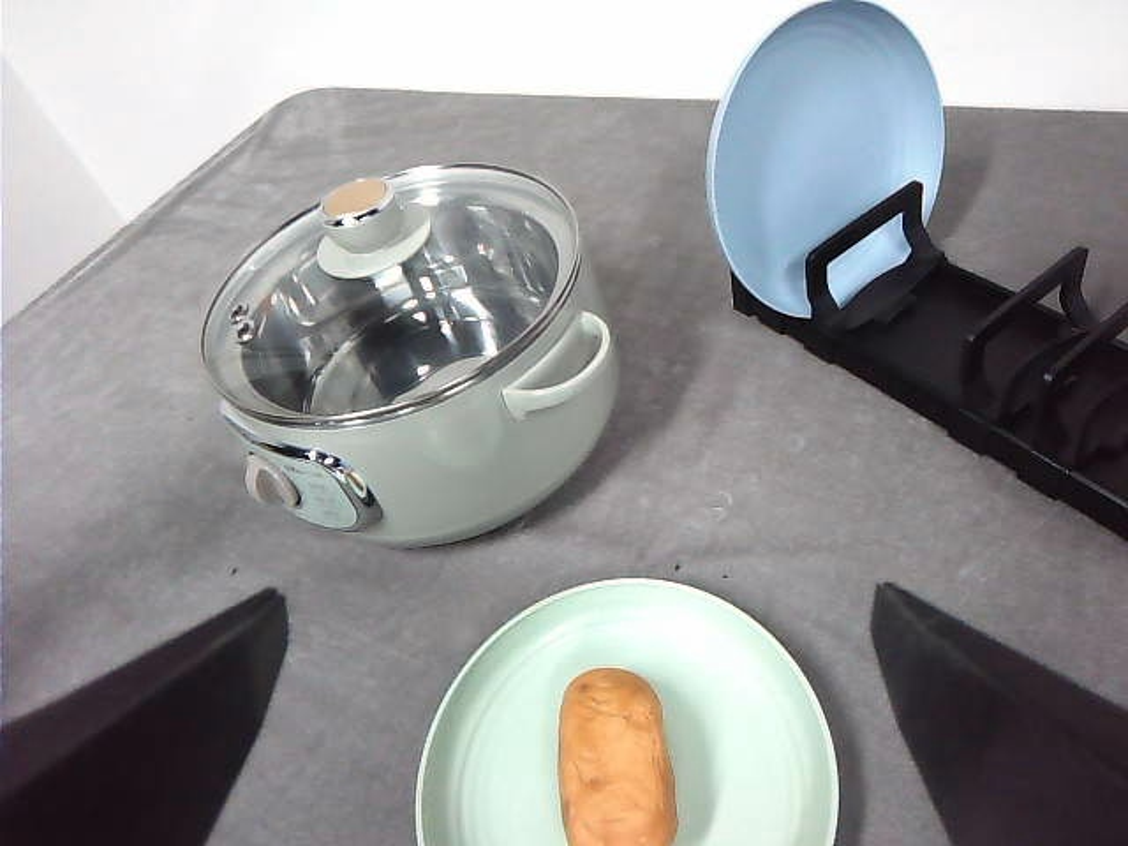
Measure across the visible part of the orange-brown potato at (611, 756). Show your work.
True span: about 5.0 cm
Endpoints: (559, 756), (668, 756)
Span in the image = 668 - 559 = 109 px
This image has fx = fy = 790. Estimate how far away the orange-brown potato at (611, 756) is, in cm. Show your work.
Depth = focal length * true span / span in the image = 790 * 5.0 / 109 = 36.2 cm
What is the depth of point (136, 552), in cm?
57.6
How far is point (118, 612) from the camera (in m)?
0.543
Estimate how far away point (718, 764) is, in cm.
39.0
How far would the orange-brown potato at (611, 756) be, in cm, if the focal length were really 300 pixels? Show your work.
Depth = focal length * true span / span in the image = 300 * 5.0 / 109 = 13.8 cm
